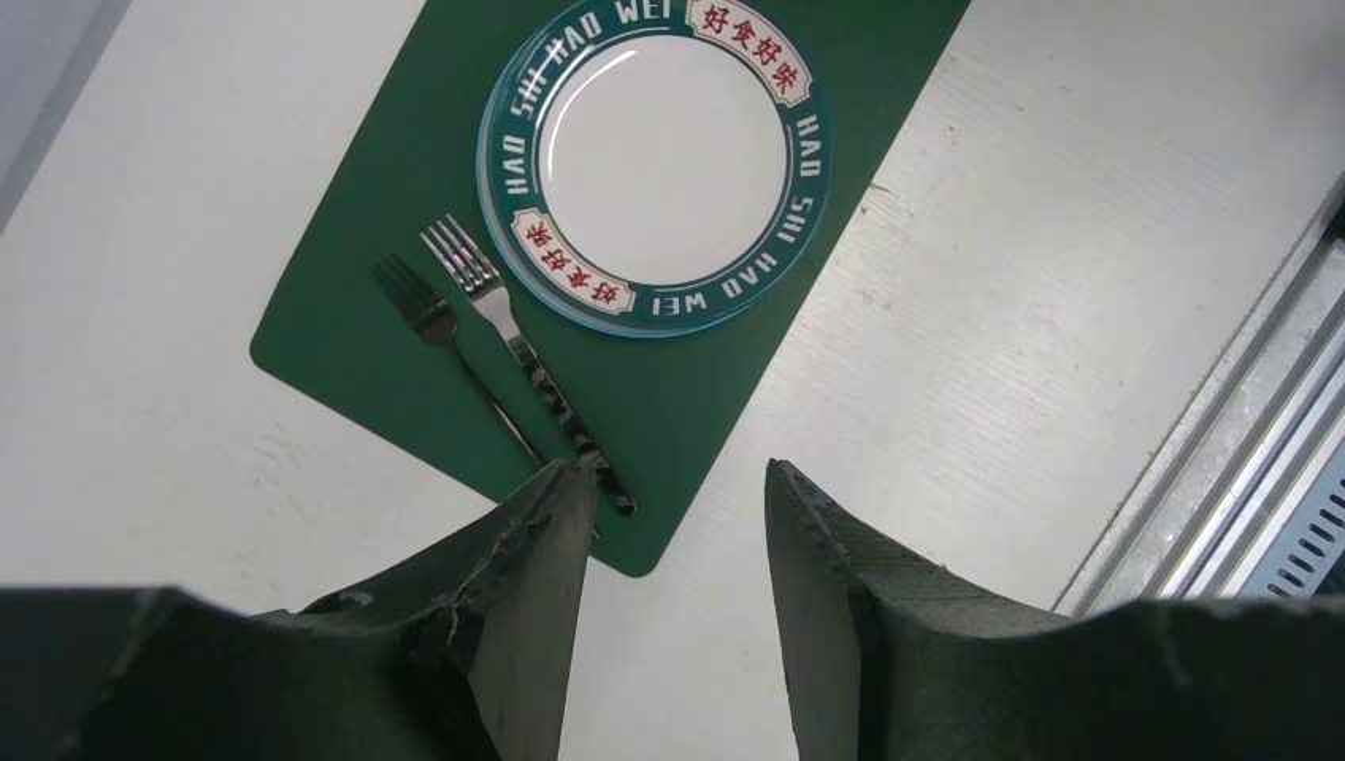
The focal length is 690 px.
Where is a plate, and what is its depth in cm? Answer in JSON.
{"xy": [655, 146], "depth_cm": 41.1}
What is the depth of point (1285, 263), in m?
0.414
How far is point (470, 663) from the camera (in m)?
0.068
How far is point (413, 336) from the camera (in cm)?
42.5
